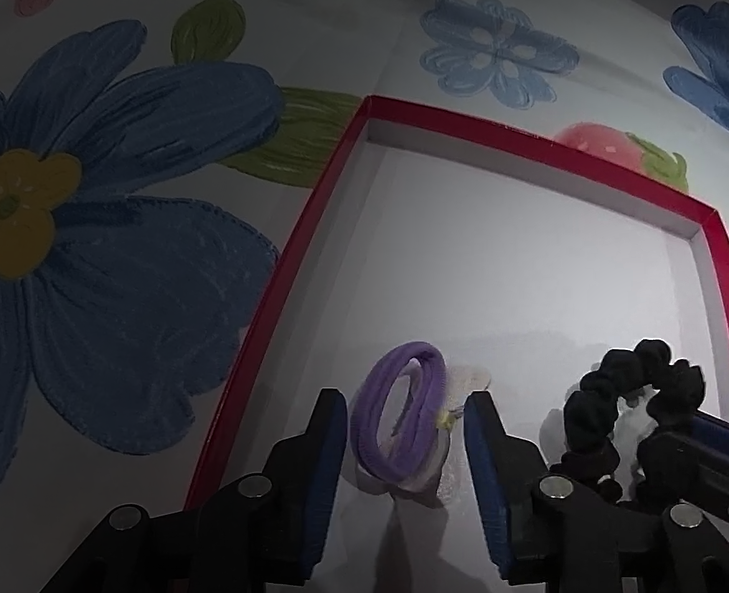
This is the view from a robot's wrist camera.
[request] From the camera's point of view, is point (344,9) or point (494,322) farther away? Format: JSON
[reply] {"estimate": "point (344,9)"}
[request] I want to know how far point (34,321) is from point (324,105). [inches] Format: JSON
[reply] {"estimate_in": 6.8}
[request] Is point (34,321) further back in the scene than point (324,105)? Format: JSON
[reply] {"estimate": false}
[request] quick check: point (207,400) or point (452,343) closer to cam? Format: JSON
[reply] {"estimate": "point (207,400)"}
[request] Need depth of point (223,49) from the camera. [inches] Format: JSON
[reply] {"estimate_in": 8.7}
